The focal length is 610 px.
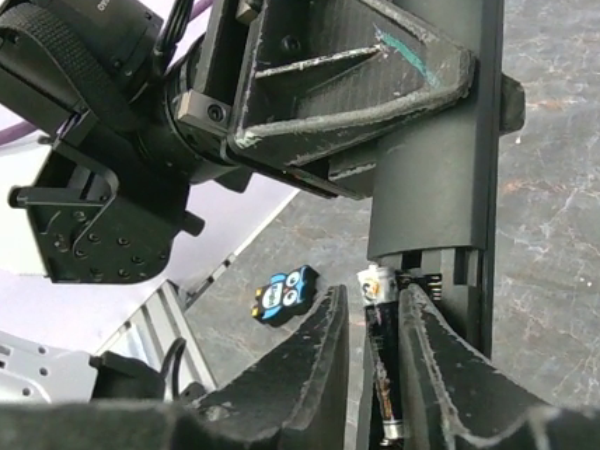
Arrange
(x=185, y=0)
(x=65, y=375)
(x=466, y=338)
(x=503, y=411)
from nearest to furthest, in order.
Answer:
1. (x=503, y=411)
2. (x=466, y=338)
3. (x=185, y=0)
4. (x=65, y=375)

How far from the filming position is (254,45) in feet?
0.674

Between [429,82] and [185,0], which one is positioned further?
[185,0]

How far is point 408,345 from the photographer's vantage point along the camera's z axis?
0.346 ft

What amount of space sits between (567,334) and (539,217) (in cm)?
11.4

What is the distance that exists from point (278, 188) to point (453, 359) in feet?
2.371

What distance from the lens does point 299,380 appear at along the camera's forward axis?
88 mm

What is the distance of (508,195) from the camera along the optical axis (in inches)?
20.54

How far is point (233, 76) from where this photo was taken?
0.215 m

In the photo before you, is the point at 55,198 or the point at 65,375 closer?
the point at 55,198

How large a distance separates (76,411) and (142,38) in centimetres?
25.8

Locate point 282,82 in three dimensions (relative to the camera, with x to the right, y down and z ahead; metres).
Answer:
(-0.005, -0.046, 0.198)

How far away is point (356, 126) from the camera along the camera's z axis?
17.2 centimetres

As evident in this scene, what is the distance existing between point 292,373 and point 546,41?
24.77 inches

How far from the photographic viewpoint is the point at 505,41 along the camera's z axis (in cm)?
66.6

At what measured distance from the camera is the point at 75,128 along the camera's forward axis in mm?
288

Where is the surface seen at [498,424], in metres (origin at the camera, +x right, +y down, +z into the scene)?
(0.023, 0.023, 0.068)

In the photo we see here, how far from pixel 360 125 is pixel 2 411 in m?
0.143

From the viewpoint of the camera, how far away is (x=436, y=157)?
0.501ft

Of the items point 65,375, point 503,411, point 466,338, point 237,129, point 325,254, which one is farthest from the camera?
point 325,254

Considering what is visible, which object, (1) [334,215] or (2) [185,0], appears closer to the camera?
(2) [185,0]

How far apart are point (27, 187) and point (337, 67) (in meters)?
0.198

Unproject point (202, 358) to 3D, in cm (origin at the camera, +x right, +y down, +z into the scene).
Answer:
(-10.3, 14.4, 67.5)
